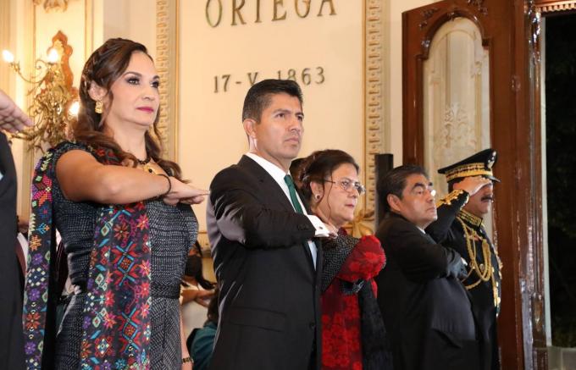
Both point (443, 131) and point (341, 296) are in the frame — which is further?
point (443, 131)

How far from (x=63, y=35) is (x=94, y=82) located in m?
5.25

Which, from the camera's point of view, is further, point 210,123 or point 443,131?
point 210,123

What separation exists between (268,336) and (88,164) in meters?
0.82

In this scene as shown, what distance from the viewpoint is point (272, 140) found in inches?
123

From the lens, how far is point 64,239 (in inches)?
95.0

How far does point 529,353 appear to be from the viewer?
19.1ft

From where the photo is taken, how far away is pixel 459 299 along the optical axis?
446cm

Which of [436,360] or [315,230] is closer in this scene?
[315,230]

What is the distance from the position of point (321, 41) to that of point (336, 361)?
4.17 meters

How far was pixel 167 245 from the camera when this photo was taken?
8.27ft

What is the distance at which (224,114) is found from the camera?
7.58 metres

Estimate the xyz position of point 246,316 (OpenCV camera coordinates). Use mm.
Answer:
(-127, 407, 2814)

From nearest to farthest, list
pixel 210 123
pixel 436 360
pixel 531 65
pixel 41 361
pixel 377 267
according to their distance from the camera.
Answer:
pixel 41 361
pixel 377 267
pixel 436 360
pixel 531 65
pixel 210 123

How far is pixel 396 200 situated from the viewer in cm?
459

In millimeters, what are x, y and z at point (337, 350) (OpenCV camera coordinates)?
(194, 650, 3551)

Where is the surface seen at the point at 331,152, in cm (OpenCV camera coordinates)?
(19, -14, 389)

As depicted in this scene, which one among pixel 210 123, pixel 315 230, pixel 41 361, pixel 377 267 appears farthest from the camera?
pixel 210 123

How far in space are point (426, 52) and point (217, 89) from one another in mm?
1933

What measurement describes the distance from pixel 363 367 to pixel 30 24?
17.4 feet

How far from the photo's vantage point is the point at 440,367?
14.1 feet

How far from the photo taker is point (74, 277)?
2.39 metres

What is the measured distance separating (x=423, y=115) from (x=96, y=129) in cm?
426
